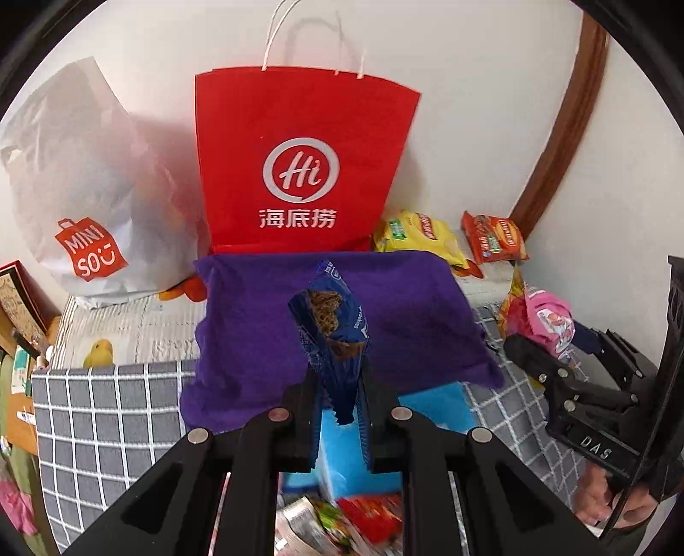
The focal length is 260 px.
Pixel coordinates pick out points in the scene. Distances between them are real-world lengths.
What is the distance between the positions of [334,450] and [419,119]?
1.534ft

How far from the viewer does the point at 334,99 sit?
20.6cm

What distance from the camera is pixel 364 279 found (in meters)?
0.384

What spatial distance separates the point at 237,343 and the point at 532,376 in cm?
28.0

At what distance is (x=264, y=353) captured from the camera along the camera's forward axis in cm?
28.7

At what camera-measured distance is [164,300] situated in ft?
1.011

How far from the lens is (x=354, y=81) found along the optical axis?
191 millimetres

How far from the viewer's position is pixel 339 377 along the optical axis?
93 mm

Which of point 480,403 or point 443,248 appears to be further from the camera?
point 443,248

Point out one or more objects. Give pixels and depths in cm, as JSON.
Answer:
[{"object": "purple cloth", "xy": [265, 342], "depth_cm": 29.7}]

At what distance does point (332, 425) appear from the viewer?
0.202 m

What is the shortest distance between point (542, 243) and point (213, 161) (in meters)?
0.725

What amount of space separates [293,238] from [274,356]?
15.6 centimetres

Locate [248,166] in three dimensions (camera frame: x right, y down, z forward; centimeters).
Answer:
(-9.6, -14.1, 24.7)

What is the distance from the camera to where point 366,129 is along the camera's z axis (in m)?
0.239

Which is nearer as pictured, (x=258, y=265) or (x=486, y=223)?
(x=258, y=265)

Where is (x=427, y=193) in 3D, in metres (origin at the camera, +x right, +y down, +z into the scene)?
(0.178, -0.206, 0.470)
